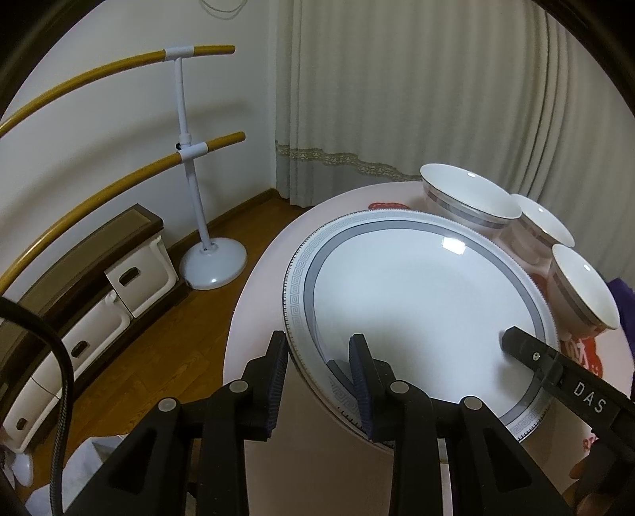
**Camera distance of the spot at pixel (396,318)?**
roughly 0.16 meters

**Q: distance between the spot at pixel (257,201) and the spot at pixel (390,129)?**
roughly 1.15 meters

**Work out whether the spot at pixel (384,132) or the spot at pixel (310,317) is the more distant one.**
the spot at pixel (384,132)

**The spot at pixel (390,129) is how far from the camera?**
roughly 1.22 meters

